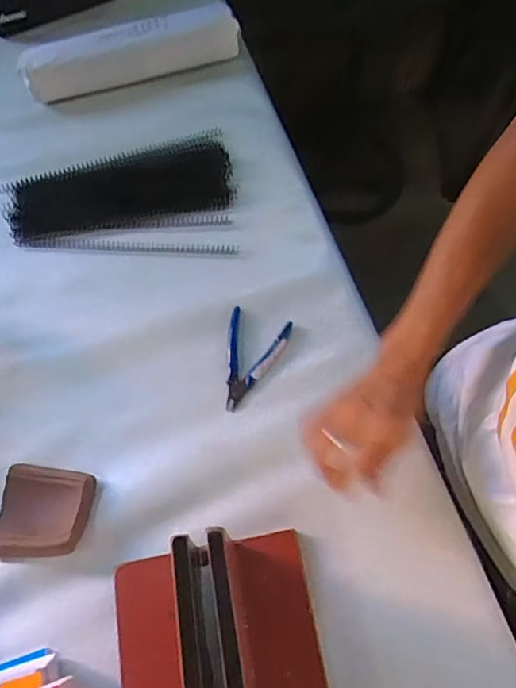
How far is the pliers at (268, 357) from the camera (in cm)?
58.5
